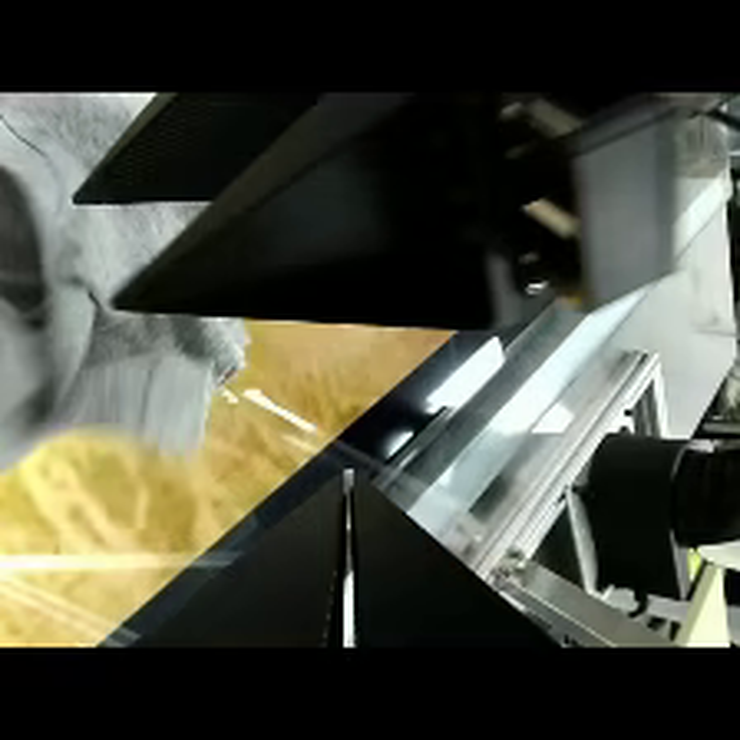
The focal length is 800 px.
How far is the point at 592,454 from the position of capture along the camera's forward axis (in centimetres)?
69.6

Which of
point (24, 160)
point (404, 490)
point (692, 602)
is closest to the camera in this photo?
point (24, 160)

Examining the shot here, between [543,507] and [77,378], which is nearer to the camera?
[77,378]

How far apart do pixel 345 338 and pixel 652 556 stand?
36.8cm

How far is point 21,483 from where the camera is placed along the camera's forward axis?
32.2 cm

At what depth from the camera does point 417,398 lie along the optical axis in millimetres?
543

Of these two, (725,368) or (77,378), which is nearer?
(77,378)

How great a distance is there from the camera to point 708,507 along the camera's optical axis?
63.0 centimetres

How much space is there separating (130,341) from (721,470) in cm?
49.1

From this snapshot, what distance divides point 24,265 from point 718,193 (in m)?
0.930

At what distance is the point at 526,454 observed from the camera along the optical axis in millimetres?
660

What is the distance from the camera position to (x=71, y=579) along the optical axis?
343 mm

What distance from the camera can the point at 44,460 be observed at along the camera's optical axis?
0.330 meters

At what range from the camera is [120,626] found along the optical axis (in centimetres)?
36.6

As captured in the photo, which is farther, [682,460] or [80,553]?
[682,460]

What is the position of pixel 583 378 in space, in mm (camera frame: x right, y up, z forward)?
(219, 4, 730)

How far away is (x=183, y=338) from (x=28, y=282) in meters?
0.082

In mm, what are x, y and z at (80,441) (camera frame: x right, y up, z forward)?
(-114, -25, 343)

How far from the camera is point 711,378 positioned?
105.0cm

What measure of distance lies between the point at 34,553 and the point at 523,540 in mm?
392

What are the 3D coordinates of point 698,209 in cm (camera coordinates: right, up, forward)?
(42.3, 20.7, 94.8)

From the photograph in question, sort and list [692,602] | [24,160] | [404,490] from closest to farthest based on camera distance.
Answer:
[24,160] → [404,490] → [692,602]

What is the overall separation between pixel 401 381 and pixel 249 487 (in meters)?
0.148
